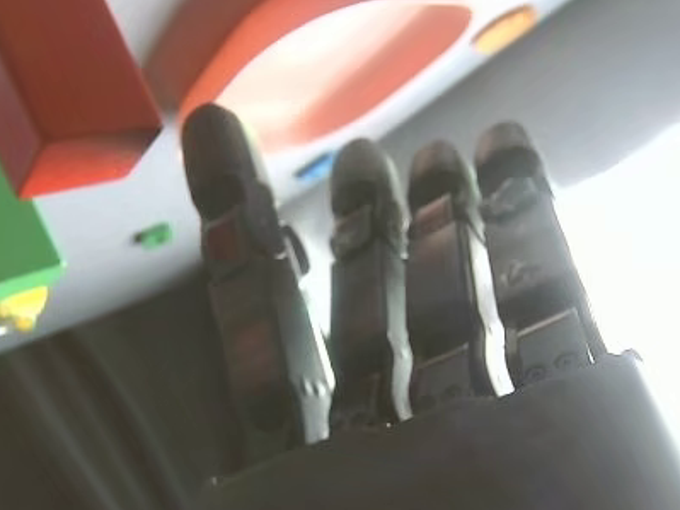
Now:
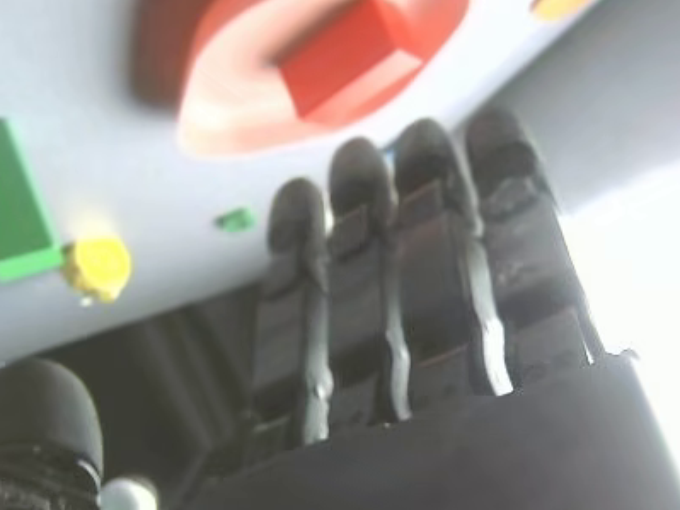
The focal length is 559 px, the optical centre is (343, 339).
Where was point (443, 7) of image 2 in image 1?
[437, 32]
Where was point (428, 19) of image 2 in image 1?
[419, 43]
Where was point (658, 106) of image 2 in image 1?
[564, 134]
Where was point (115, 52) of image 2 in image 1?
[137, 48]
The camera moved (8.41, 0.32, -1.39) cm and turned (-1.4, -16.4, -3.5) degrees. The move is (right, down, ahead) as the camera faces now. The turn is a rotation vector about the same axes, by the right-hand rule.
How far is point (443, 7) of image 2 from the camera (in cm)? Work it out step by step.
Same point in image 1: (437, 32)
Lens distortion: small
Corrected for the turn = (437, 32) rotated by (1.4, 16.4, 3.5) degrees = (640, -7)
Shift in x = 640 - 443 = 197 px
Pixels from centre = 640 - 343 = 297 px
Depth = (focal length * move right - pixels from centre * move ahead) / shift = (559 * 8.41 - 297 * (-1.39)) / 197 = (4701.19 - (-412.83)) / 197 = 5114.02 / 197 = 26.0 cm
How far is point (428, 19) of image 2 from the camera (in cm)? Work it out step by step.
Same point in image 1: (419, 43)
Lens distortion: small
Corrected for the turn = (419, 43) rotated by (1.4, 16.4, 3.5) degrees = (617, 8)
Shift in x = 617 - 428 = 189 px
Pixels from centre = 617 - 343 = 274 px
Depth = (focal length * move right - pixels from centre * move ahead) / shift = (559 * 8.41 - 274 * (-1.39)) / 189 = (4701.19 - (-380.86)) / 189 = 5082.05 / 189 = 26.9 cm
